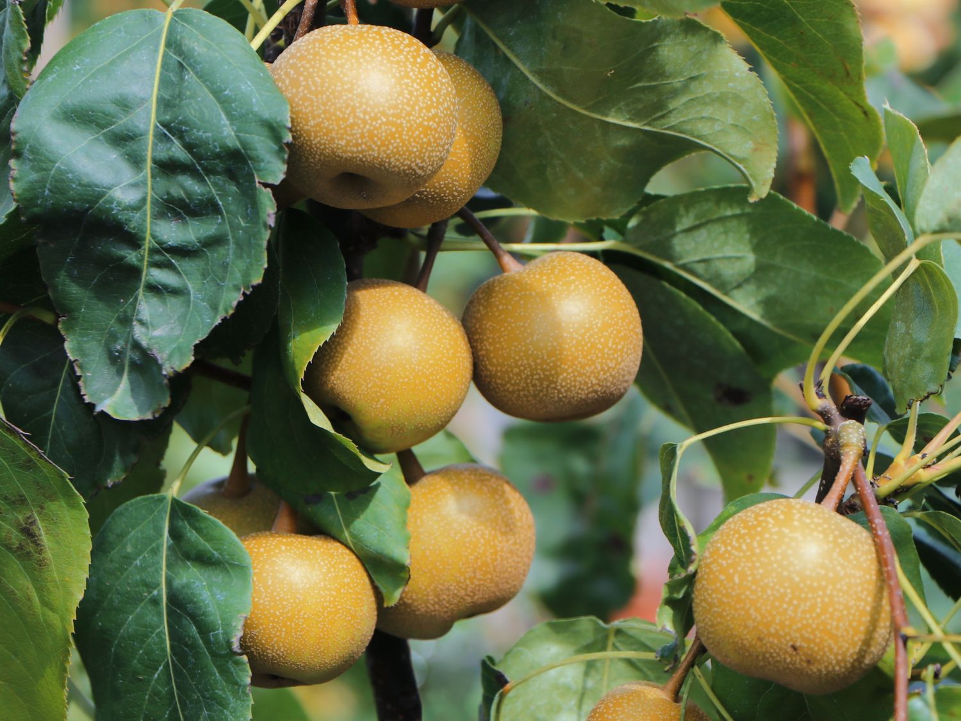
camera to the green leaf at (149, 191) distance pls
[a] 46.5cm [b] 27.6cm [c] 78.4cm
[a] 46.5cm
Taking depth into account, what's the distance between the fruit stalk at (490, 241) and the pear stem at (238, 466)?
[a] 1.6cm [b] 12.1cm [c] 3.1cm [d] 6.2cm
[b] 12.1cm
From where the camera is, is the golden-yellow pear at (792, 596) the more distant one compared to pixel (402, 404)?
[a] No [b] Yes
[a] No
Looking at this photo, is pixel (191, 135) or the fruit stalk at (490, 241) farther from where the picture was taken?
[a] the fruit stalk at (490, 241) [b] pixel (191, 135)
[a] the fruit stalk at (490, 241)
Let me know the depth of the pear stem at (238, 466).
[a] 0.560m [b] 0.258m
[a] 0.560m
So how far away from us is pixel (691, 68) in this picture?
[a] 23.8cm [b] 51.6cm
[b] 51.6cm
